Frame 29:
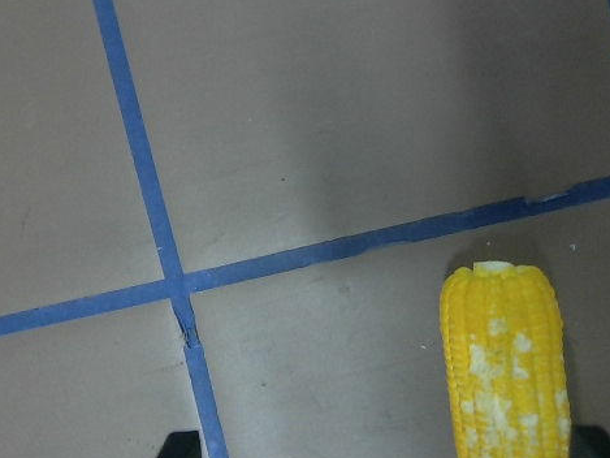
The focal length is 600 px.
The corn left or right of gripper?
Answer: Right.
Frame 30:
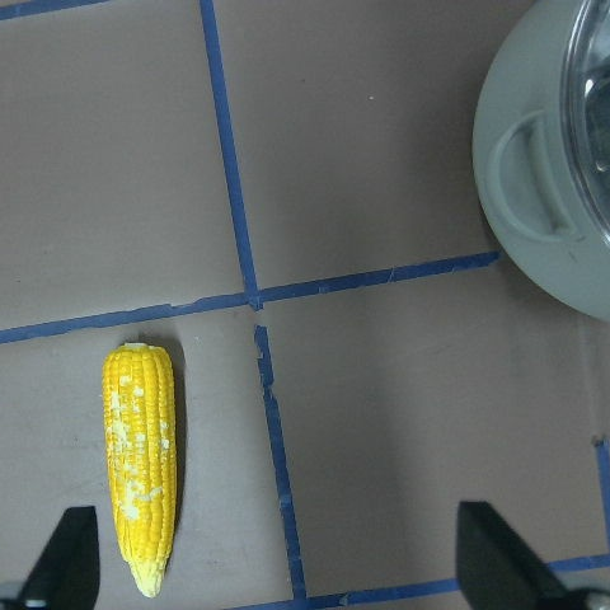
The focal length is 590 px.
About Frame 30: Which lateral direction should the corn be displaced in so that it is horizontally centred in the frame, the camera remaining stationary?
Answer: Right.
